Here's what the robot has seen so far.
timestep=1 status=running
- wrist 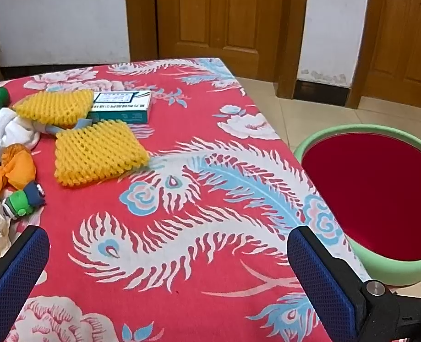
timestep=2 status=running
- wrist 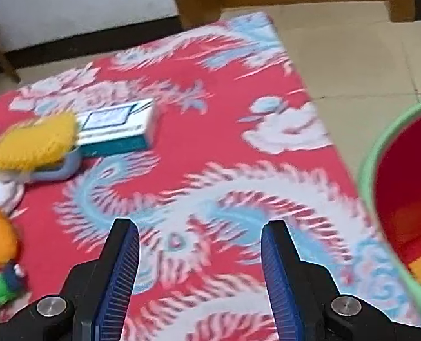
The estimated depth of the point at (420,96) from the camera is 107.4 cm.
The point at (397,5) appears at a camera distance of 133.2 cm.
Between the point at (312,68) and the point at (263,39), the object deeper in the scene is the point at (312,68).
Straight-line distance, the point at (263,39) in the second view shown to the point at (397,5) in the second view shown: 123.3 cm.
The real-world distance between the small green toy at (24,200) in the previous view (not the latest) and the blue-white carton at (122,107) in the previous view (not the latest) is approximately 15.9 cm.
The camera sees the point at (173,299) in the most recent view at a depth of 23.1 cm.
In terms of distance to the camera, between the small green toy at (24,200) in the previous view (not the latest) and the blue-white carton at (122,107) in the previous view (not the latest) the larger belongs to the blue-white carton.
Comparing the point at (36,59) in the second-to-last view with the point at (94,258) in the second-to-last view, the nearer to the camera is the point at (94,258) in the second-to-last view.
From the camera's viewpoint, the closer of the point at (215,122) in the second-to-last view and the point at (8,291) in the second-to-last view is the point at (8,291) in the second-to-last view.
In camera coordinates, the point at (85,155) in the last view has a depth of 34.9 cm.
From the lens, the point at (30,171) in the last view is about 33.1 cm away.
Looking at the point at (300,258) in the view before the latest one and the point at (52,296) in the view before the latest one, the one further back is the point at (52,296) in the view before the latest one.
